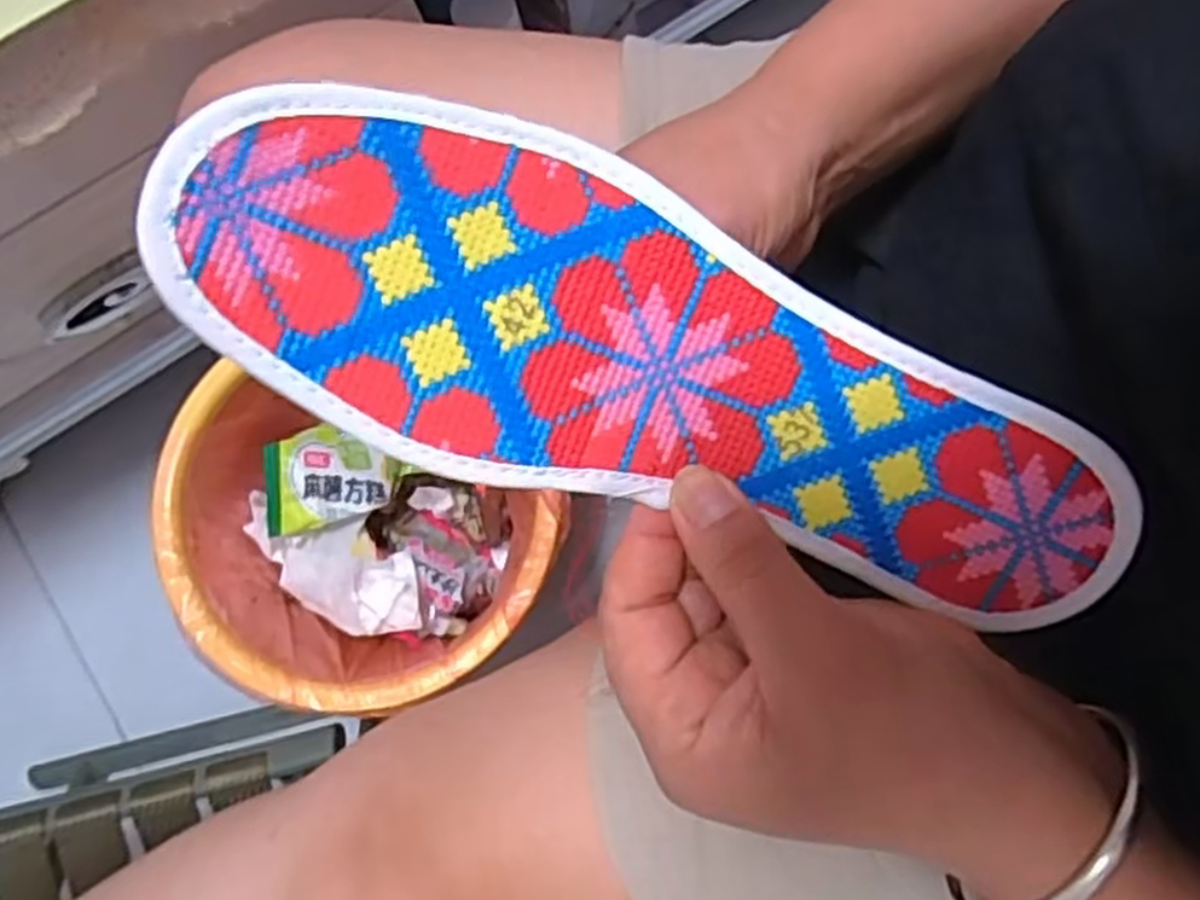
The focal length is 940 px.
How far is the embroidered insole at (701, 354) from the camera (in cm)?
23.0
